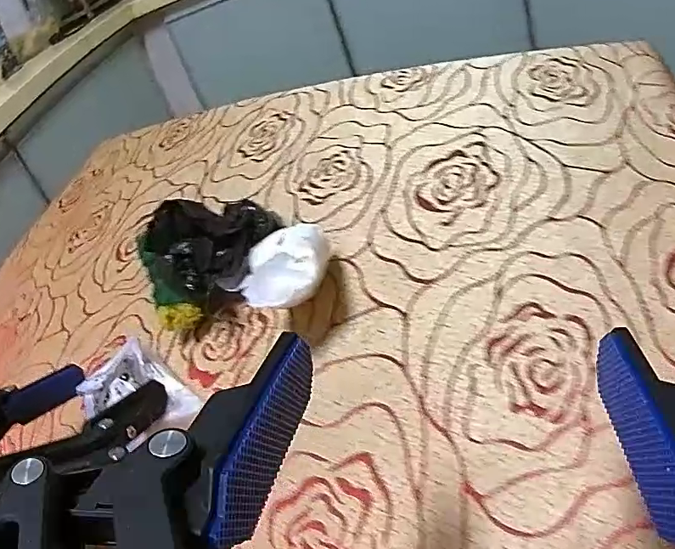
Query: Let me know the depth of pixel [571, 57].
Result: Close to 379 millimeters.
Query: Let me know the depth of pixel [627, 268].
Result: Close to 226 millimeters.
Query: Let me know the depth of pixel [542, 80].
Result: Close to 373 millimeters.
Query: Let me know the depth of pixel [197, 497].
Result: Close to 78 millimeters.
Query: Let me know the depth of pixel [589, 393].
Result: Close to 193 millimeters.
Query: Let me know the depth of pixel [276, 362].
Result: Close to 111 millimeters.
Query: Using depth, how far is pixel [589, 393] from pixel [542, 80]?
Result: It comes to 280 millimeters.
